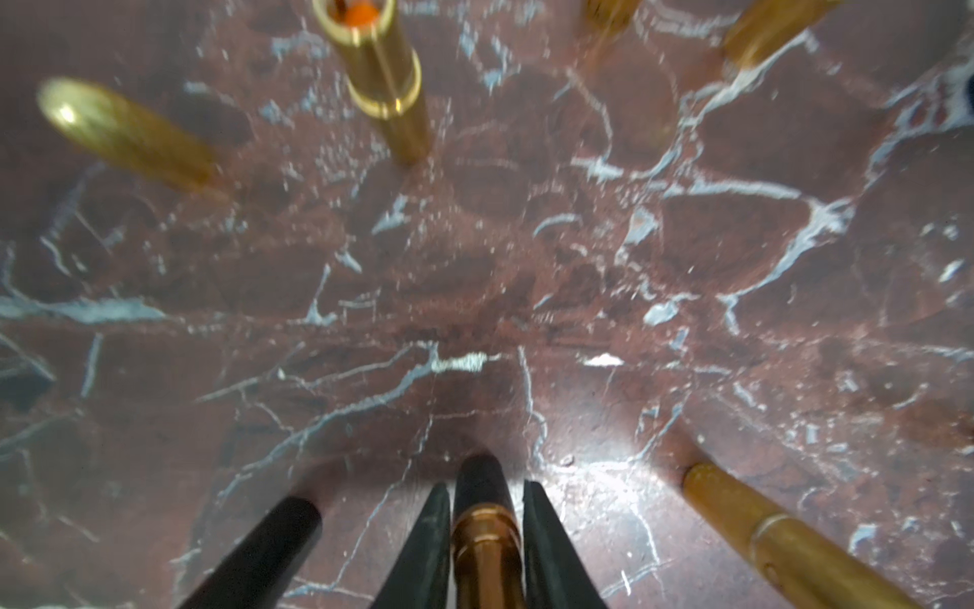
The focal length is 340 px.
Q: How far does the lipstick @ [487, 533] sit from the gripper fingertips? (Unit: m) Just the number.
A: 0.009
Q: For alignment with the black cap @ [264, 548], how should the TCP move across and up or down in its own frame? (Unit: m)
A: 0.067 to the left, 0.020 down
